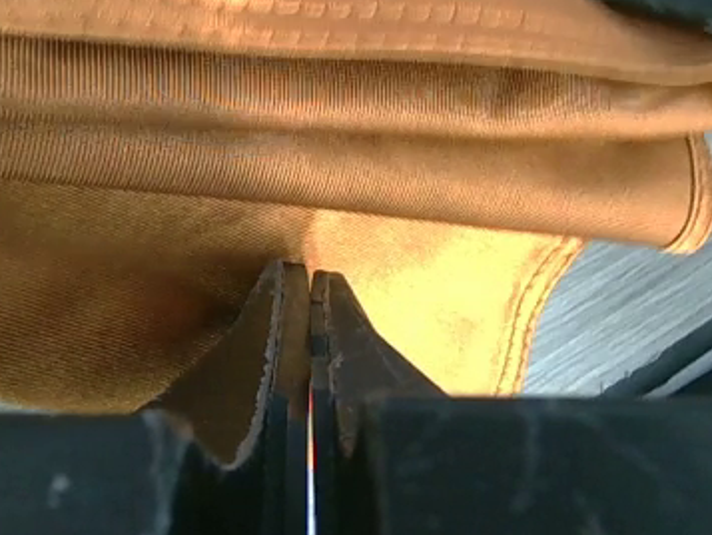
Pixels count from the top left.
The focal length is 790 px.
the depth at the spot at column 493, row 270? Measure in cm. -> About 17.7 cm
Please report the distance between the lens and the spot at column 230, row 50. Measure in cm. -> About 9.9 cm
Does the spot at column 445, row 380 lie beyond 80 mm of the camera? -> Yes
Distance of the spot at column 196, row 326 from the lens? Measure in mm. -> About 137 mm
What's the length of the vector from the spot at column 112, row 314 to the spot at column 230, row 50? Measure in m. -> About 0.051 m
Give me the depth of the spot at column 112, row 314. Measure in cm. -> About 12.8 cm
